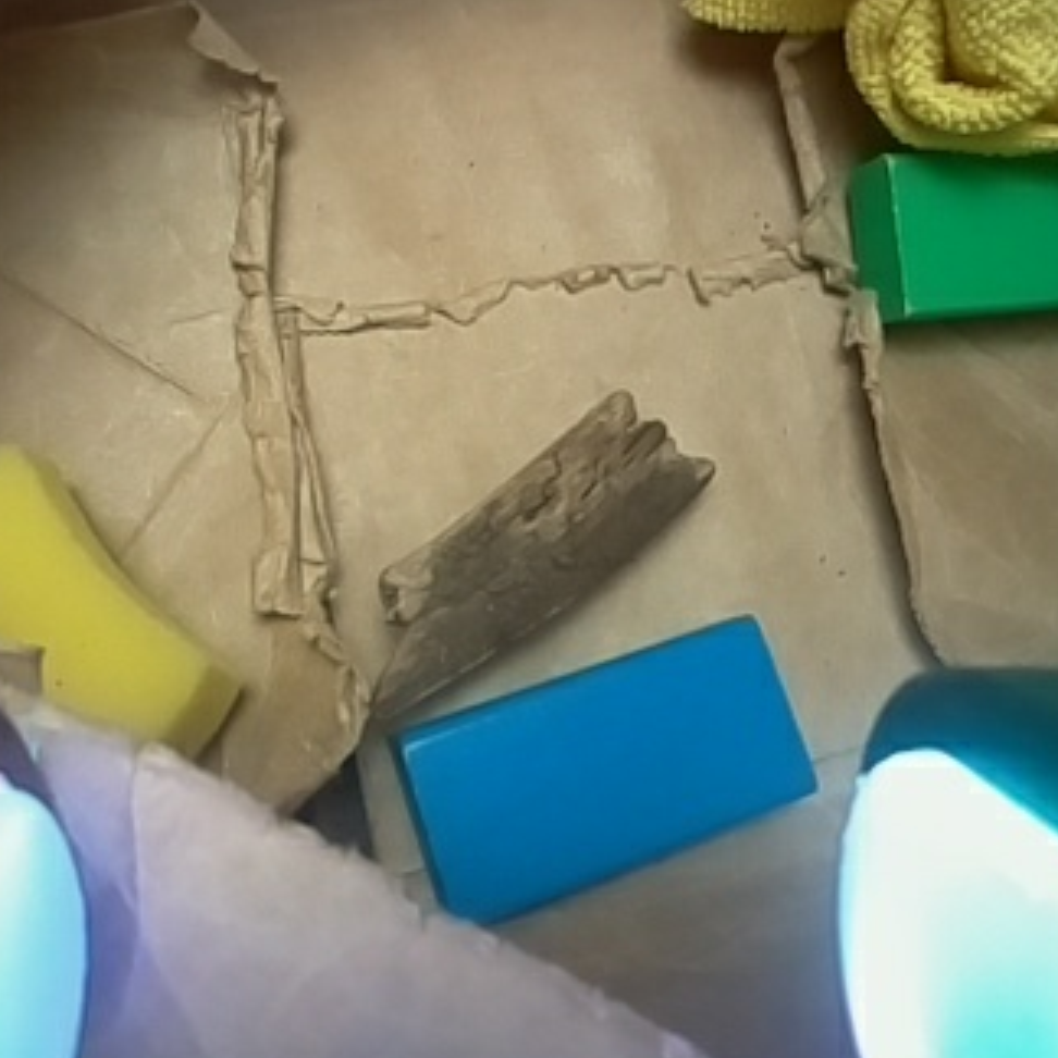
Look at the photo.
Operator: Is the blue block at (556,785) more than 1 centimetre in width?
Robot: yep
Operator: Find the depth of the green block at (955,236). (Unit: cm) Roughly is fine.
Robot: 19 centimetres
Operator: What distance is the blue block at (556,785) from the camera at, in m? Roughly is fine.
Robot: 0.17 metres
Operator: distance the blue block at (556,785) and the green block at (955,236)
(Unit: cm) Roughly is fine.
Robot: 12 centimetres
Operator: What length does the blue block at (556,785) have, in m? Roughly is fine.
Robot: 0.06 metres
